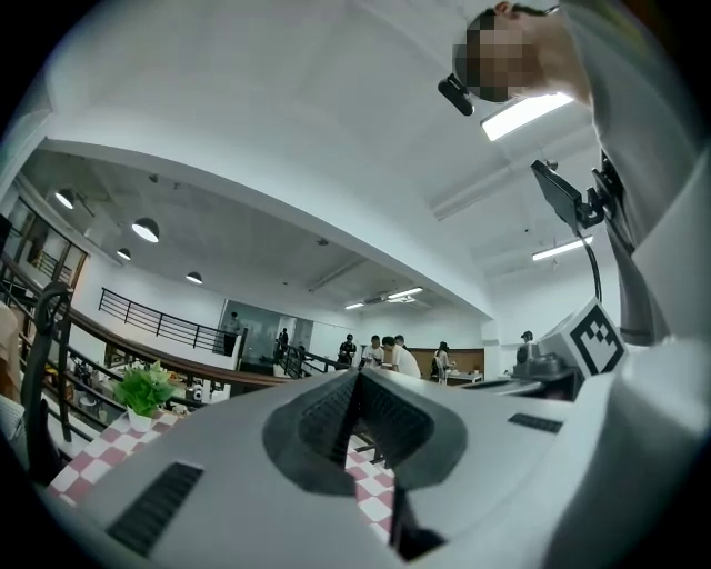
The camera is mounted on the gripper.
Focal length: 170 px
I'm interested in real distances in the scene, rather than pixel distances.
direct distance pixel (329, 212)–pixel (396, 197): 114.7 cm
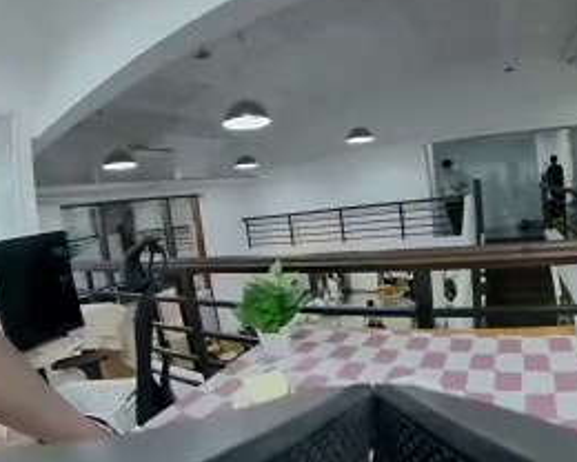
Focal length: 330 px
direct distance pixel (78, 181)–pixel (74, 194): 26.4 cm
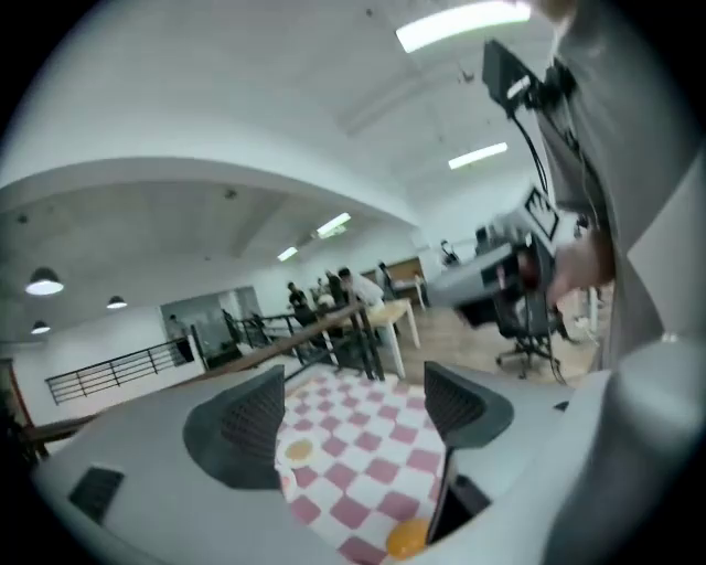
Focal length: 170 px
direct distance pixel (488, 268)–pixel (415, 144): 383.8 cm
